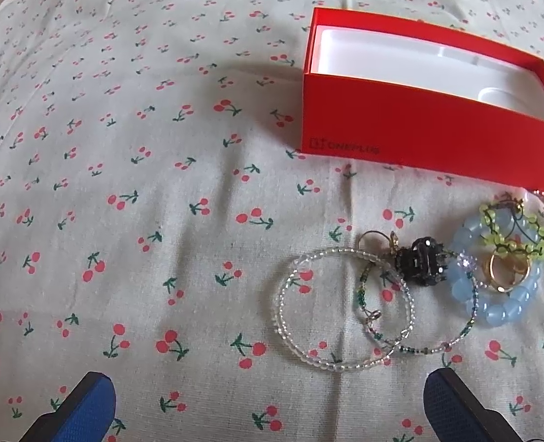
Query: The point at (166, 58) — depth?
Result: 28.3 cm.
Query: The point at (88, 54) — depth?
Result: 31.4 cm.
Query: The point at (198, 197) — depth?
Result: 19.7 cm.
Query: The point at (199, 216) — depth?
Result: 19.0 cm.
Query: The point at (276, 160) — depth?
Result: 20.8 cm.
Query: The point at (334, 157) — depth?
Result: 20.9 cm.
